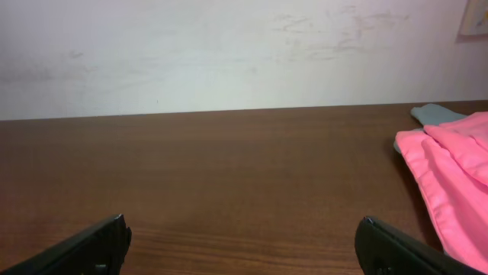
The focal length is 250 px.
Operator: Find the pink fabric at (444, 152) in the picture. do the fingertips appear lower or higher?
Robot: Lower.
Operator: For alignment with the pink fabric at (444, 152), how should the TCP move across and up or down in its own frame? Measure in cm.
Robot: 26.8 cm right, 8.3 cm down.
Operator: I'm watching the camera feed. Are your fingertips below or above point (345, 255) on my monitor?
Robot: Above.
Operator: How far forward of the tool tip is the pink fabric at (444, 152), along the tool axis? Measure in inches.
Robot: 8.6 in.
